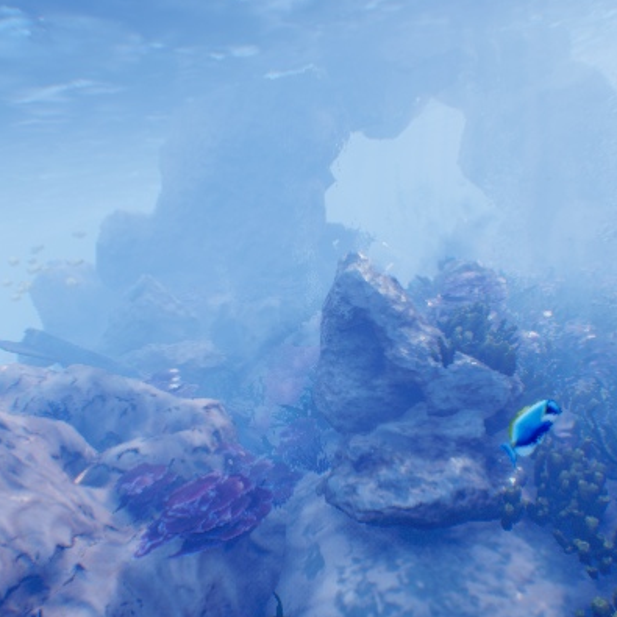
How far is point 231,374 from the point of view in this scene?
20.8 meters

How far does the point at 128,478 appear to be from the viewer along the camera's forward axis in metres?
8.77

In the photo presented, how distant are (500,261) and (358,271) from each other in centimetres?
2338

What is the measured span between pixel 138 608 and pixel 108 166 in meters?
35.5

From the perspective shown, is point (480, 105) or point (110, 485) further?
point (480, 105)

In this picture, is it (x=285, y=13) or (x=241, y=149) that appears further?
(x=241, y=149)

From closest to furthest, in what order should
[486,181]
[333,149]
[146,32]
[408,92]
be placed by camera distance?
1. [146,32]
2. [333,149]
3. [408,92]
4. [486,181]

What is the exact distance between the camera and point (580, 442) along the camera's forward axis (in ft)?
27.0

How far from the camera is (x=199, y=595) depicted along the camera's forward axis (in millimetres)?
6871

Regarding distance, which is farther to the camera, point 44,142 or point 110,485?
point 44,142

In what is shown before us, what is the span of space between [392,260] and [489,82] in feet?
52.4

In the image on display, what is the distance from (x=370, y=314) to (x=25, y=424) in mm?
6910

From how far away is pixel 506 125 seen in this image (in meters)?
29.6

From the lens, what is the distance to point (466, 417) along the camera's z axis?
859cm

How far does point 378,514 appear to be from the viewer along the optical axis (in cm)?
711

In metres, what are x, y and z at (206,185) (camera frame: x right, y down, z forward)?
(-5.07, -6.04, 26.01)

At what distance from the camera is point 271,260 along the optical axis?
27.1 m

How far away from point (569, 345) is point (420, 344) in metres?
7.23

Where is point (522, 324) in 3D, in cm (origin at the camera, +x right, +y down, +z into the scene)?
(667, 56, 1542)

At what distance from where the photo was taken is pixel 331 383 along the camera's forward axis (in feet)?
35.3

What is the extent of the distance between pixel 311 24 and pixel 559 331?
1463 centimetres

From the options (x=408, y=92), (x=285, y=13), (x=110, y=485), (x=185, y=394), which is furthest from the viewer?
(x=408, y=92)

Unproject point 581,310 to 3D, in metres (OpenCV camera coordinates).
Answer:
(10.24, 0.15, 18.55)
